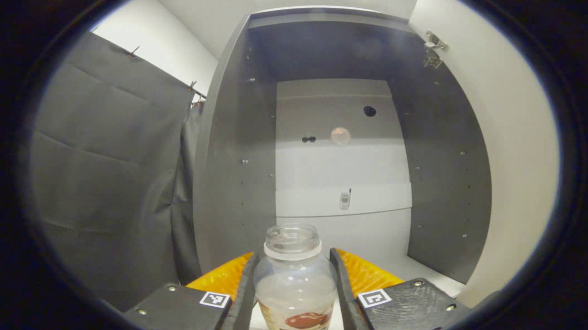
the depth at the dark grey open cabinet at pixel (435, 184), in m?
0.297 m

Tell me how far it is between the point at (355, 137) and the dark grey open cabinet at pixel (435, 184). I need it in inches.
9.8 in

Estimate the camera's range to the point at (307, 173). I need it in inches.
17.6 in

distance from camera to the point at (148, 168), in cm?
70.4 cm

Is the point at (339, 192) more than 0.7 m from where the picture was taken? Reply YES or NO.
NO

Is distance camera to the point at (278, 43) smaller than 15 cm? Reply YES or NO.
NO

